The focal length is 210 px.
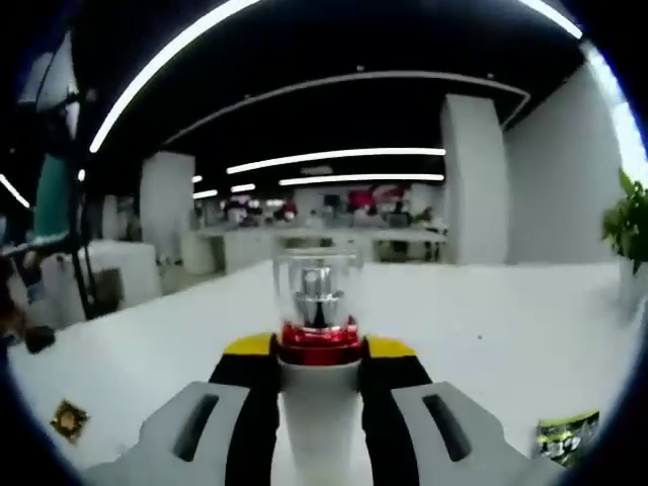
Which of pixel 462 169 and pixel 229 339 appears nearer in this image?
pixel 229 339

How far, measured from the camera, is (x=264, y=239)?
2674mm

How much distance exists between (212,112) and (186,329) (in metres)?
3.639

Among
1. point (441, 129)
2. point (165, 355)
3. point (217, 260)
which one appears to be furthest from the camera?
point (217, 260)

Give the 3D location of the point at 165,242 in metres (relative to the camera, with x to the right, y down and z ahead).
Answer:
(-3.251, -0.002, 3.589)

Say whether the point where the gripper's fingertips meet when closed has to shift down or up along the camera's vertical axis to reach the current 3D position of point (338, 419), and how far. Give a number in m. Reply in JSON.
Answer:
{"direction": "down", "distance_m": 0.038}

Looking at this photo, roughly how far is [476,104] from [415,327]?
2.938 metres

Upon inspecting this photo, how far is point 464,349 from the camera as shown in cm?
23.7

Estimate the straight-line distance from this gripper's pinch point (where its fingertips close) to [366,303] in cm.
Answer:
35.2

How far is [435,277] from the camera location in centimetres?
61.5

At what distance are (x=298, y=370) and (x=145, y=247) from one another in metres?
2.106

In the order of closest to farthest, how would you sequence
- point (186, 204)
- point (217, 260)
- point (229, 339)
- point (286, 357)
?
point (286, 357) → point (229, 339) → point (217, 260) → point (186, 204)

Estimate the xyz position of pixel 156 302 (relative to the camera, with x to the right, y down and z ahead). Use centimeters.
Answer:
(-42.1, 15.1, 40.9)

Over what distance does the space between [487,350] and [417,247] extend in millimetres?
4171

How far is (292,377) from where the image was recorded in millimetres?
86

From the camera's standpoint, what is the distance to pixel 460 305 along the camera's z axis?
0.394m

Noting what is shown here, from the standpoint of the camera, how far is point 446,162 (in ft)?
8.244

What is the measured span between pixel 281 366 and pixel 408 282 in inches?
22.53

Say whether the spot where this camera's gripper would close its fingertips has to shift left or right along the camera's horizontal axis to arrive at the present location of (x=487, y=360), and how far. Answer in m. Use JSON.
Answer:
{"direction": "right", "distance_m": 0.216}

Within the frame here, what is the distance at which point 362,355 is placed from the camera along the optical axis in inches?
3.57

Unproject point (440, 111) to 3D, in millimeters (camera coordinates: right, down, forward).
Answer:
(1690, -1869, 2306)

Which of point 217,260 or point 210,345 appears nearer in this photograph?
point 210,345

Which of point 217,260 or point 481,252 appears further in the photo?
point 217,260

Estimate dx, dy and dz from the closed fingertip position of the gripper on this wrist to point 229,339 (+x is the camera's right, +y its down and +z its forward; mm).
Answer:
(-162, 102, 171)

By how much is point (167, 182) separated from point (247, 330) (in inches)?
188.95

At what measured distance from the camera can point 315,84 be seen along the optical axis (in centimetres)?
213.6

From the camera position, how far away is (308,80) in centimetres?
209.8
